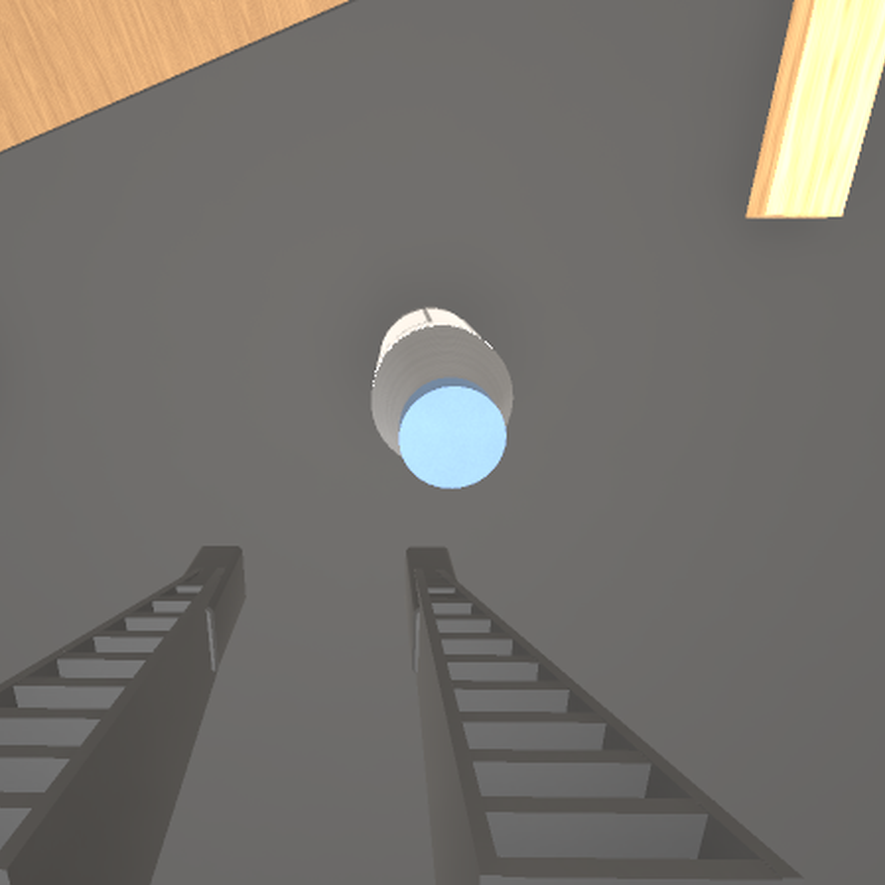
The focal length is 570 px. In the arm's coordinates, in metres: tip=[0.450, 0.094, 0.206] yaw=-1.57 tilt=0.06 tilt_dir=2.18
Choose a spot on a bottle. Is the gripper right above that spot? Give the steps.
Bottle: at (442, 410)
Going straight down, the gripper lands at: (369, 388)
Offset right in the picture: about 0.028 m
Offset up in the picture: about 0.026 m, after correcting for the viewing angle (in raw pixels, the point is below the landing spot)
Picture right, in the arm's axes = (cos(yaw), sin(yaw)) = (cos(-1.57), sin(-1.57)) = (0.001, -1.000)
Picture up, in the arm's axes = (-sin(yaw), cos(yaw)) = (1.000, 0.001)
Move = offset right * picture right + offset up * picture up = 0.028 * (0.001, -1.000) + 0.026 * (1.000, 0.001) = (0.026, -0.028) m
New position = tip + move = (0.450, 0.094) + (0.026, -0.028) = (0.476, 0.066) m
Length of the move = sqrt(0.026^2 + (-0.028)^2) = 0.038 m
Lined up (within 0.02 m)? 0.038 >= 0.02, so no
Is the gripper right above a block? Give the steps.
Block: at (820, 107)
Going straight down, the gripper lands at: (369, 388)
Offset right in the picture: about 0.189 m
Offset up in the picture: about 0.126 m
Picture right, in the arm's axes = (cos(yaw), sin(yaw)) = (cos(-1.57), sin(-1.57)) = (0.001, -1.000)
Picture up, in the arm's axes = (-sin(yaw), cos(yaw)) = (1.000, 0.001)
Move = offset right * picture right + offset up * picture up = 0.189 * (0.001, -1.000) + 0.126 * (1.000, 0.001) = (0.126, -0.189) m
New position = tip + move = (0.450, 0.094) + (0.126, -0.189) = (0.576, -0.095) m
Length of the move = sqrt(0.126^2 + (-0.189)^2) = 0.227 m
Lined up (within 0.02 m)? 0.227 >= 0.02, so no
